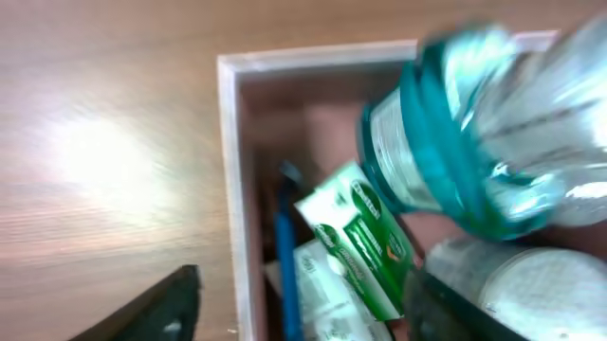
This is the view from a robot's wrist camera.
Lateral offset, tool tip to the green packet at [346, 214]?

right: 2.6 centimeters

Report the distance the green packet lies ahead of the fingertips along the gripper's heading.

8.1 centimeters

